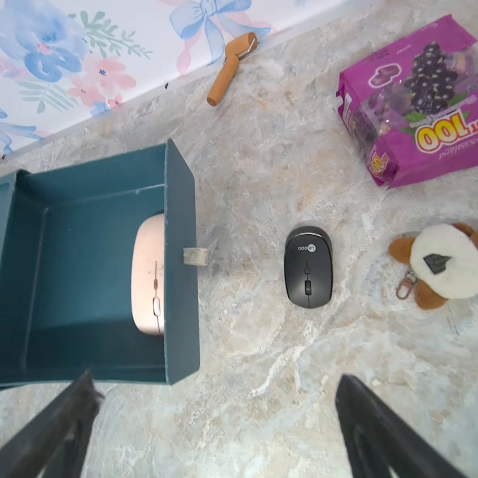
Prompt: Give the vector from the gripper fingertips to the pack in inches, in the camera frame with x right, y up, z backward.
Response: (9.3, 7.2, -8.4)

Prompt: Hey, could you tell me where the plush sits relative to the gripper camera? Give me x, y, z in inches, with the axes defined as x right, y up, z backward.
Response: (9.6, -1.0, -11.1)

